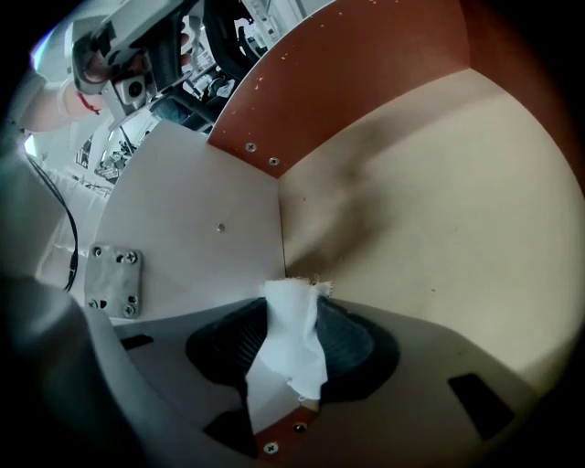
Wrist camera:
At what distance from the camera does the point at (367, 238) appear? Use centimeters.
9.6 cm
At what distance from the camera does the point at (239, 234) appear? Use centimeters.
11.7 cm
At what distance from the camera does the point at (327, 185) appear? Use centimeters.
12.7 cm
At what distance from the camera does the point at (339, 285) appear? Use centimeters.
10.7 cm
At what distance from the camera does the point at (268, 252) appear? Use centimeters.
13.4 cm
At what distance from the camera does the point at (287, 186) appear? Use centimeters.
16.5 cm
